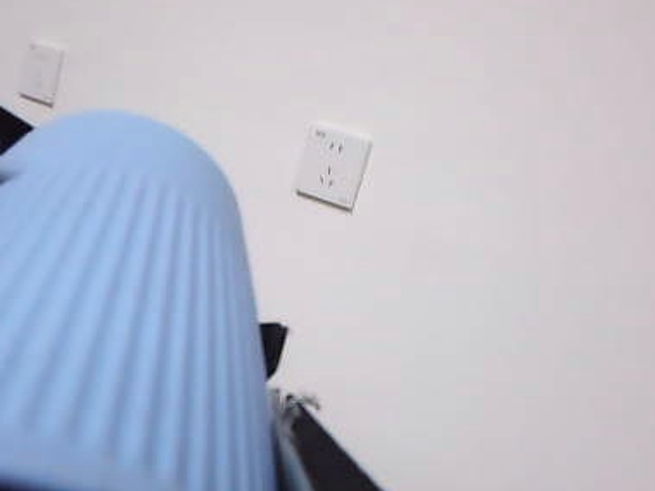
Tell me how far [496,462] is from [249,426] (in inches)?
32.96

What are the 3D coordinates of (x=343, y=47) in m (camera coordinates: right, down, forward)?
(0.017, -0.224, 0.894)

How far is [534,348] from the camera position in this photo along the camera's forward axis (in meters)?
0.851

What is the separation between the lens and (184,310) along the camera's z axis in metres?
0.107

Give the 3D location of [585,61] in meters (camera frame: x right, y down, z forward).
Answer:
(0.256, -0.184, 0.808)

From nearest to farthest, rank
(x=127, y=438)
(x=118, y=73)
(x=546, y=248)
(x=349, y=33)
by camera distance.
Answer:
(x=127, y=438) → (x=546, y=248) → (x=349, y=33) → (x=118, y=73)

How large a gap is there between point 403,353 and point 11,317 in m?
0.833

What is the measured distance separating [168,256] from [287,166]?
81.8 centimetres

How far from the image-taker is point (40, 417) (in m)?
0.077

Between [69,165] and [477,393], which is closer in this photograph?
[69,165]

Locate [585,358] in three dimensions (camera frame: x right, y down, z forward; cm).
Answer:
(26.8, 11.9, 83.2)

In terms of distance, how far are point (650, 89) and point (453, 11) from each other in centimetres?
21.3

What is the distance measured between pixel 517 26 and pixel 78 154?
756mm

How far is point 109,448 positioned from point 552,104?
802 mm

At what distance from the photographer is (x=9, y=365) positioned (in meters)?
0.082

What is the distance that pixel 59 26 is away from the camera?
100.2 cm

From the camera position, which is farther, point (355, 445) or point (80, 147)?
point (355, 445)

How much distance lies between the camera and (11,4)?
101.5 cm

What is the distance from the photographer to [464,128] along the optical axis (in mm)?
856

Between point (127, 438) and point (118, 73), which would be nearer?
point (127, 438)

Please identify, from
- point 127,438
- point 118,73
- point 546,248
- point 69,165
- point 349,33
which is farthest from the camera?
point 118,73

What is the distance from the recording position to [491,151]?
0.847m

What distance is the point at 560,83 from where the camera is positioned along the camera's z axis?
818mm
